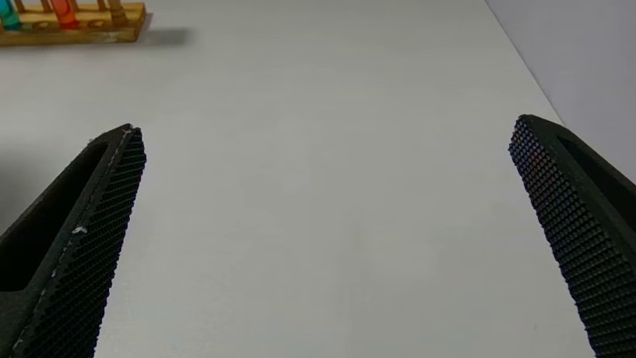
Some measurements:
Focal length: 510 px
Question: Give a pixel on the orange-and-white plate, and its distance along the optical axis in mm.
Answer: not visible

Question: How far into the scene is point [241, 19], counting from the camera?
Answer: 592 mm

Question: Estimate depth: point [623, 353].
Answer: 87 mm

Question: What depth does the camera see the wooden rack at?
Answer: 517 mm

